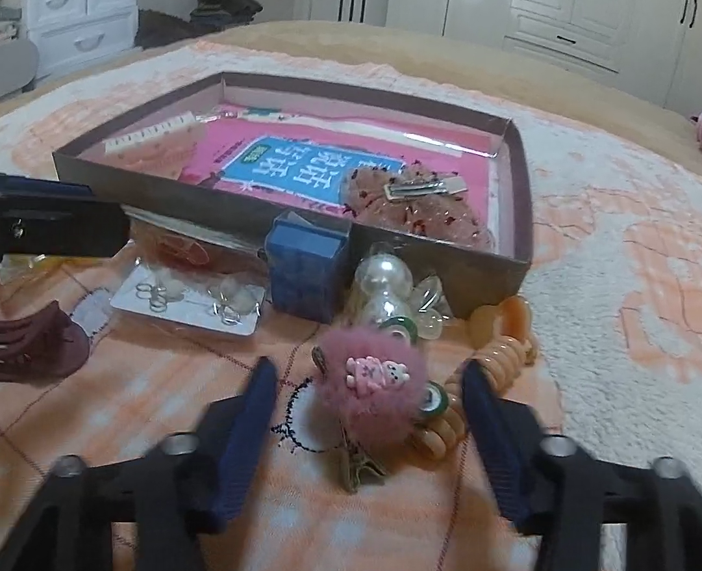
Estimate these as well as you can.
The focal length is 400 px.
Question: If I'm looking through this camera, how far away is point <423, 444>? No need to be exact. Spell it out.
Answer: One hundred twenty millimetres.

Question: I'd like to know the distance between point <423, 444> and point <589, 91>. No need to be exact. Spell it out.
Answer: One thousand one hundred ninety-six millimetres.

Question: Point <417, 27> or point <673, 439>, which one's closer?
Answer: Point <673, 439>.

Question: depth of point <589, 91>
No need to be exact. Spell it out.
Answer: Nine hundred four millimetres.

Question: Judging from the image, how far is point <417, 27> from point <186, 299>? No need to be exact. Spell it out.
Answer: Two thousand seven hundred four millimetres.

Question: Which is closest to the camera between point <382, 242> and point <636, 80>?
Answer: Point <382, 242>.

